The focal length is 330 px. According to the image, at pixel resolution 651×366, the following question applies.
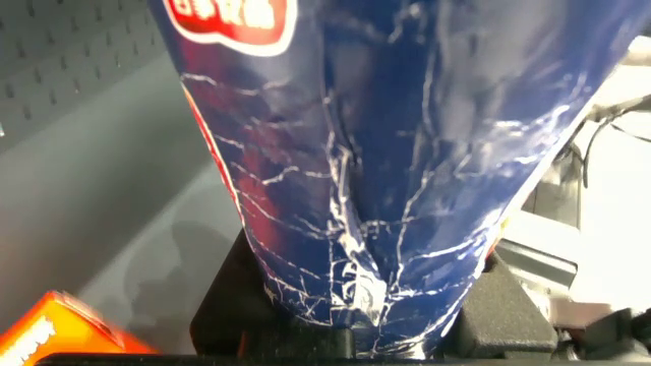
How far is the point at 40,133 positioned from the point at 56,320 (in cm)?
24.7

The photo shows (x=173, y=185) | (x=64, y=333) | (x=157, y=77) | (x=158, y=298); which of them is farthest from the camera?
(x=157, y=77)

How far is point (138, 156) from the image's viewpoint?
0.295 m

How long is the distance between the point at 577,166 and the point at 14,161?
27.32 inches

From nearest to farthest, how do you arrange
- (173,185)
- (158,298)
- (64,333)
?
(64,333), (158,298), (173,185)

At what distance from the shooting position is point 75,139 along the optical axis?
29.4 cm

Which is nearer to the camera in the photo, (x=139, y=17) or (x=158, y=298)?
(x=158, y=298)

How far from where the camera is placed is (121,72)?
0.347 m

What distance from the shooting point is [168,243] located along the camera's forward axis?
0.828 ft

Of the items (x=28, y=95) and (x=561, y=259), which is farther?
(x=561, y=259)

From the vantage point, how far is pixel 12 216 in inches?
9.66

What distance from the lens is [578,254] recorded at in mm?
415

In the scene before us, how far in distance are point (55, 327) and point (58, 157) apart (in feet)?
0.713

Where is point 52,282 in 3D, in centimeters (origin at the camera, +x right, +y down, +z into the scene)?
(-18.6, 6.5, 22.4)

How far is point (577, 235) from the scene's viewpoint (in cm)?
43.3

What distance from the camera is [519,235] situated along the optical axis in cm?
42.9

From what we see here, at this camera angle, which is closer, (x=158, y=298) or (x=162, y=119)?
(x=158, y=298)

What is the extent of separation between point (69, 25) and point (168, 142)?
5.05 inches

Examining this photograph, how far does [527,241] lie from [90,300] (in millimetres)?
466

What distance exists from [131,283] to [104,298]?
0.060ft

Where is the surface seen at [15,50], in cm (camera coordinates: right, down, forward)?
(-24.6, -10.9, 26.2)

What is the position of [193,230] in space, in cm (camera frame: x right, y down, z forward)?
(-10.4, 3.4, 26.2)

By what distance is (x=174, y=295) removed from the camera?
0.231 m
